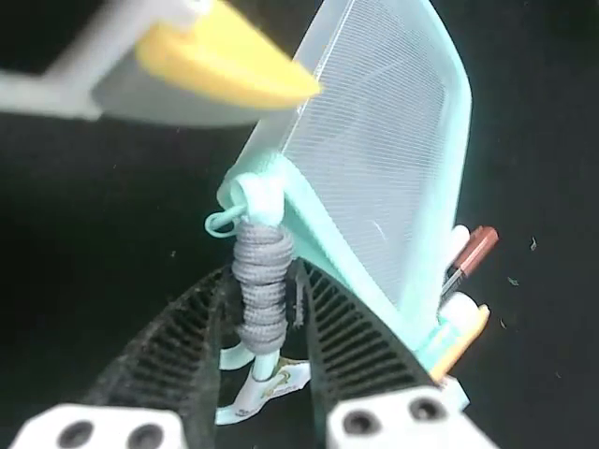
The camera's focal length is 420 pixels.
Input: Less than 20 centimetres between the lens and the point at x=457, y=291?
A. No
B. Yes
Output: A
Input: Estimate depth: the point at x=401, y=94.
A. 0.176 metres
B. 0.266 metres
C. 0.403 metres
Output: B
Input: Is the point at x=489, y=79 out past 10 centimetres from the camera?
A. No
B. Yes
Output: B
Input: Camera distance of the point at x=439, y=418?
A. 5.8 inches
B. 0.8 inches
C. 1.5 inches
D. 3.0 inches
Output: D
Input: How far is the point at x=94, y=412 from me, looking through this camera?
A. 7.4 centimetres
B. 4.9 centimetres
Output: A
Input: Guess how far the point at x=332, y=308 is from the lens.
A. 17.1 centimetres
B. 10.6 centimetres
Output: B
